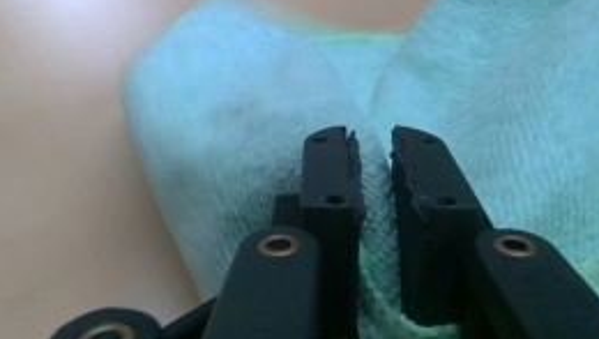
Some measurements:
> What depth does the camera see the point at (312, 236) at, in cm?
The camera is 7.8 centimeters from the point at (312, 236).
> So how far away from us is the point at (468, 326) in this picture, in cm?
Looks like 7.5 centimeters.
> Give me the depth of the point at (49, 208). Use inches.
8.9 inches.
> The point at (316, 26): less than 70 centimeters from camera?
Yes.
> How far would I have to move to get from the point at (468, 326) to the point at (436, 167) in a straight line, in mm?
Roughly 31 millimeters in a straight line.
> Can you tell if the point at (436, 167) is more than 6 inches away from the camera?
No.
